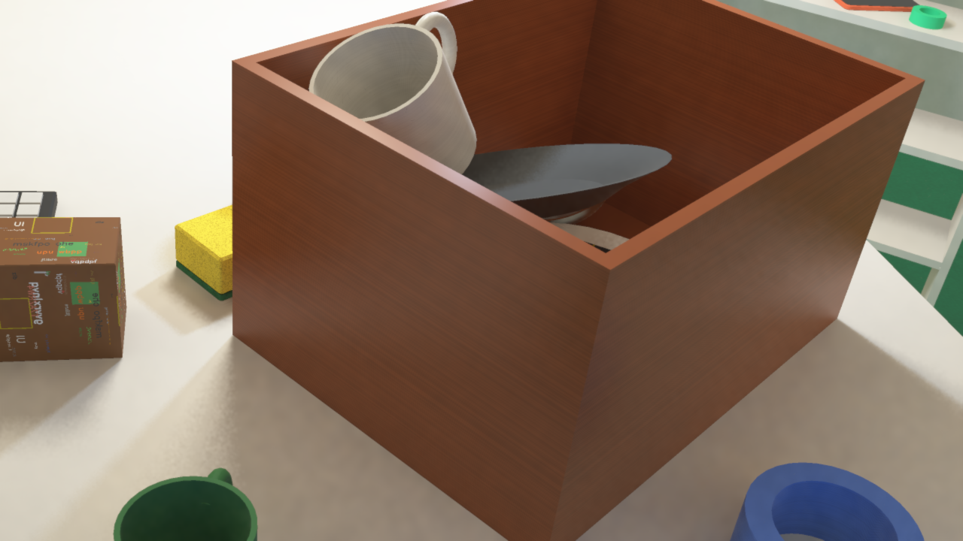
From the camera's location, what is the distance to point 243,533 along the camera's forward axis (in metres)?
0.574

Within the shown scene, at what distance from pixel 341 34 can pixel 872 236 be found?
1402 millimetres

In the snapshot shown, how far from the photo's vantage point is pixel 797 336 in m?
0.879

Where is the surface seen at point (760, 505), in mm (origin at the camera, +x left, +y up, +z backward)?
(-170, -143, -680)

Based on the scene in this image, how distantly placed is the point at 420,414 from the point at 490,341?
0.320ft

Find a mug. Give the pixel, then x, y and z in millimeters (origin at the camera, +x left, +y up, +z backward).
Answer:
[396, 77], at (58, 131, -758)

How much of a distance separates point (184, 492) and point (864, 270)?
0.680m

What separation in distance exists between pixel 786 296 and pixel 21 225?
0.542 meters

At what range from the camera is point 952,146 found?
72.19 inches

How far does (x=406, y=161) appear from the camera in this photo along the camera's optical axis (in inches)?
24.91

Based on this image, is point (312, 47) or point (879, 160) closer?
point (312, 47)

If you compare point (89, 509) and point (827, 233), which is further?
point (827, 233)

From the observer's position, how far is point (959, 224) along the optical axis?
1.842 metres

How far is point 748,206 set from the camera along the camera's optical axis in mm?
667

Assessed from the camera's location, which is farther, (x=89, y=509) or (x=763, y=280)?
(x=763, y=280)

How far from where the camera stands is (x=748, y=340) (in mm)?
786

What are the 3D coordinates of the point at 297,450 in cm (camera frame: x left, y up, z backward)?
(12.2, -11.9, -73.9)

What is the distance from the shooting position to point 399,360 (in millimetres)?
704
